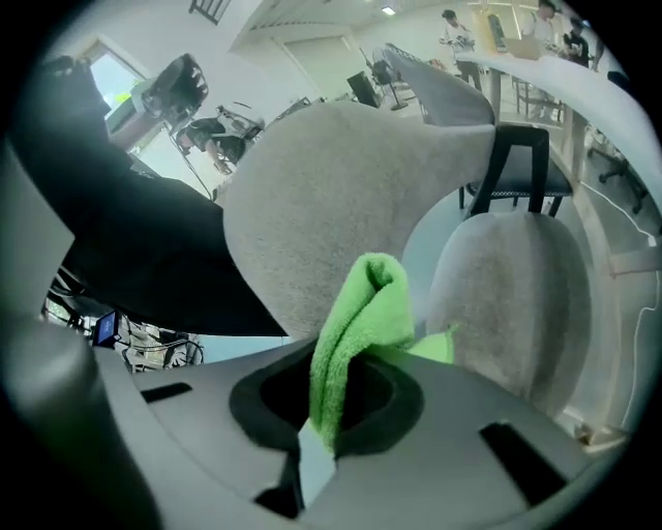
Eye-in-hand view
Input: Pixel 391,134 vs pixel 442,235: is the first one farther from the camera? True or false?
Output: false
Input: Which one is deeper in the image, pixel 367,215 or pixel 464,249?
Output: Pixel 464,249, I'd say.
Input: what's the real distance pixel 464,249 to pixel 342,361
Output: It comes to 0.353 m.
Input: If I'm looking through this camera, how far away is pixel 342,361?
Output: Close to 0.091 m.
